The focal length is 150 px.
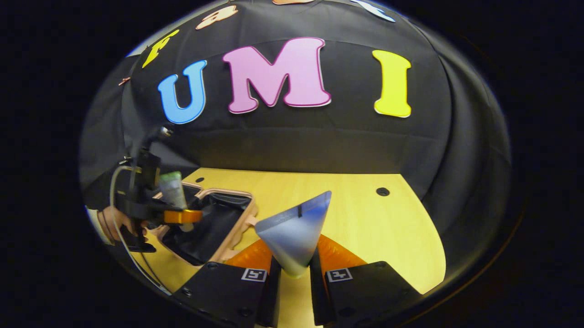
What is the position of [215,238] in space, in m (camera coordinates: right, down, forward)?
(-0.216, 0.223, 0.323)

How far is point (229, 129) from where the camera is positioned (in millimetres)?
537

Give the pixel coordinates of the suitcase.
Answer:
(214, 228)

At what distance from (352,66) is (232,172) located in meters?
0.763

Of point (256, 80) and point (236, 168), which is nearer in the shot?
point (256, 80)

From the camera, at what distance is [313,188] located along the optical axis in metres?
0.554

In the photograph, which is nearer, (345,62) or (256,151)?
(345,62)

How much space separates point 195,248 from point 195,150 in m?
0.546

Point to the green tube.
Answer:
(172, 189)

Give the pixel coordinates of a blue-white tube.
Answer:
(294, 234)

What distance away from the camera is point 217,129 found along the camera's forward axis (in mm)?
540

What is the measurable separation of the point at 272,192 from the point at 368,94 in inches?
21.34

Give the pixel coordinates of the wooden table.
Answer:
[365, 228]

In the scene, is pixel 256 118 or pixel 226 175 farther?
pixel 226 175

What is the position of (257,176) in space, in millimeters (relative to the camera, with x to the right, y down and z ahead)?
(-164, 45, 669)

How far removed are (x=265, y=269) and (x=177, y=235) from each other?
0.438 metres

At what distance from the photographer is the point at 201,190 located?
0.479m

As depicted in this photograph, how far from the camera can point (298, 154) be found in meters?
0.587

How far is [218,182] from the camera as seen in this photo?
637 mm

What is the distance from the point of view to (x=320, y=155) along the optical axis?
0.575 metres

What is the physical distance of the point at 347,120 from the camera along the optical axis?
0.465m
